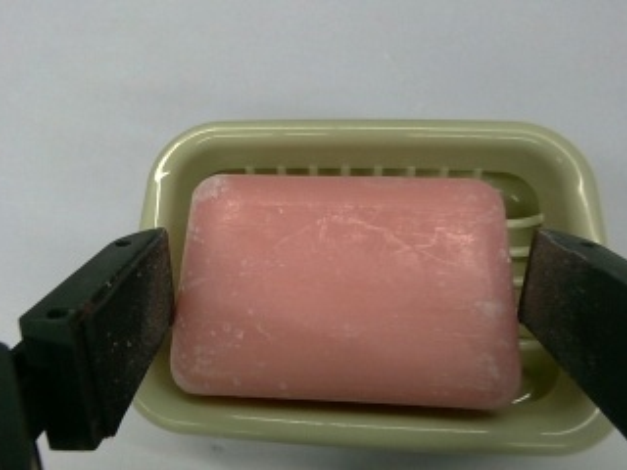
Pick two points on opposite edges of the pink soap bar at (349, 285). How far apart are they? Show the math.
Physical size: about 5.2 cm
Opposite edges: (344, 399), (355, 176)
Apparent size = sqrt((355 - 344)^2 + (399 - 176)^2) = 223 px
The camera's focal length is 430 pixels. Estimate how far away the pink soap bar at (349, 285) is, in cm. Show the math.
Depth = focal length * physical size / apparent size = 430 * 5.2 / 223 = 10.0 cm
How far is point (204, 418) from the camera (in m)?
0.101
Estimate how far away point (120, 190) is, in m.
0.157
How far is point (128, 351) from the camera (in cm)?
7.4
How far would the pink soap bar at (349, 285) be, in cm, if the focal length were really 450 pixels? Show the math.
Depth = focal length * physical size / apparent size = 450 * 5.2 / 223 = 10.5 cm
